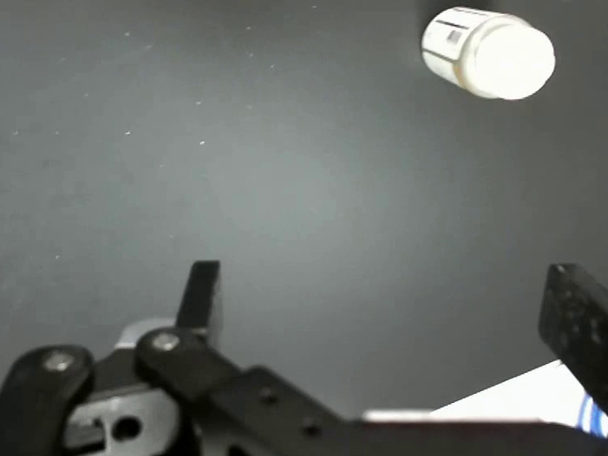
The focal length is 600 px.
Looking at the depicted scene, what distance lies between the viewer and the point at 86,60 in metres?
0.422

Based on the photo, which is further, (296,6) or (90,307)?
(90,307)

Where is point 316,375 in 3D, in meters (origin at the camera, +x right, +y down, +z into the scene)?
(0.011, 0.139, 0.569)

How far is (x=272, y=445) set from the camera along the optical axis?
8.2 cm

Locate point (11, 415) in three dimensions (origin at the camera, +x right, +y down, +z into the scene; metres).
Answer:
(-0.045, 0.029, 0.090)

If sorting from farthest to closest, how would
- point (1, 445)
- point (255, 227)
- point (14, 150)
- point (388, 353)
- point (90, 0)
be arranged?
point (388, 353), point (255, 227), point (14, 150), point (90, 0), point (1, 445)

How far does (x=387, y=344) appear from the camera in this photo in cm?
56.5

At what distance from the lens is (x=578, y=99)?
489 millimetres

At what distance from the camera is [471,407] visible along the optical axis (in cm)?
60.8

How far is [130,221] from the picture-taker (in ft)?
1.565

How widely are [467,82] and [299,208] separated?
17.4 cm

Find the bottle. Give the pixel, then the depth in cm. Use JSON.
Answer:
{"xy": [487, 54], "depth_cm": 35.7}

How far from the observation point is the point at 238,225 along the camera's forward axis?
0.492 meters

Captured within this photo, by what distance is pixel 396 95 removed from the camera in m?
0.466

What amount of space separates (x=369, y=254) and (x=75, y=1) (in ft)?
0.995

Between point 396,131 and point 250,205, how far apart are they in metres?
0.131

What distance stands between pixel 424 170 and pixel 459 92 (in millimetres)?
67

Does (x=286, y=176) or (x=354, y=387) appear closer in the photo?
(x=286, y=176)
